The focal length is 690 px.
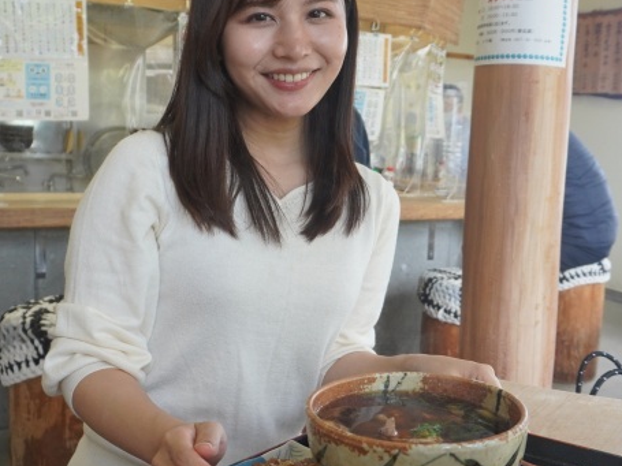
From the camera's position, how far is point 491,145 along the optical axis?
5.16ft

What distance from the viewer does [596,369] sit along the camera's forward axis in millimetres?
4356

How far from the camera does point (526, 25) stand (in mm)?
1471

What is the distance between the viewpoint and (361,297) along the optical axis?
124 centimetres

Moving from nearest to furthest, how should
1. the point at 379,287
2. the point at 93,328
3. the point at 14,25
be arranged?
the point at 93,328, the point at 379,287, the point at 14,25

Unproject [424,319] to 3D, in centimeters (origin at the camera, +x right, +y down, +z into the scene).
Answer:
(61, 46, 374)

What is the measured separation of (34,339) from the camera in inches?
89.3

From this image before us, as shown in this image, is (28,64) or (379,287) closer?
(379,287)

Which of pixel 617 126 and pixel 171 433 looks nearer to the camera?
pixel 171 433

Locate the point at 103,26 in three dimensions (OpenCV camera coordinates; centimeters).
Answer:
(-134, -133, 447)

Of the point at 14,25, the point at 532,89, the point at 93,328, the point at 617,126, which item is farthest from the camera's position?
the point at 617,126

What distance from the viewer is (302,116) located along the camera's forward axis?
3.87 feet

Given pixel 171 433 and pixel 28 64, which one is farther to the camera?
pixel 28 64

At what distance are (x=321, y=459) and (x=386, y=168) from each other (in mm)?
3715

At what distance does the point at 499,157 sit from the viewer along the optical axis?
1561mm

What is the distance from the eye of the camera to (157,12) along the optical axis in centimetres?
452

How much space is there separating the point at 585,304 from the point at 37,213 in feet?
10.0

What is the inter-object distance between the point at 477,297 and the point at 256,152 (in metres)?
0.72

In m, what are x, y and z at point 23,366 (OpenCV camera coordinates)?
(-0.93, 0.44, 2.30)

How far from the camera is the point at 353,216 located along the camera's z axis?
3.84ft

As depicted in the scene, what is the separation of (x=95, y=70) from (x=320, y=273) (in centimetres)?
398

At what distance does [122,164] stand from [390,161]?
349cm

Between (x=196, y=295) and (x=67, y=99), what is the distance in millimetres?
2635
